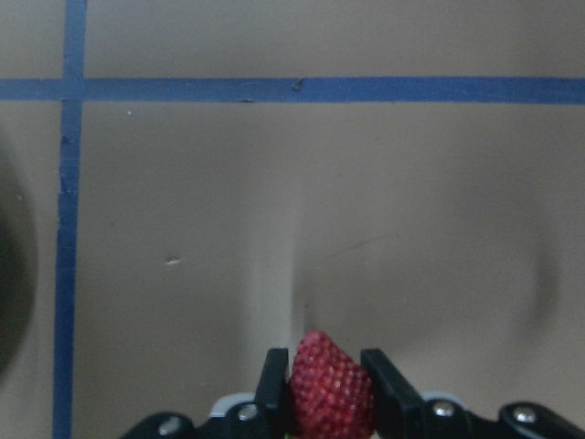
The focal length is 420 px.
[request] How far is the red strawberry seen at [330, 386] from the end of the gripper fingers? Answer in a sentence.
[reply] The red strawberry seen at [330, 386] sits 1.2 inches from the gripper's fingertips.
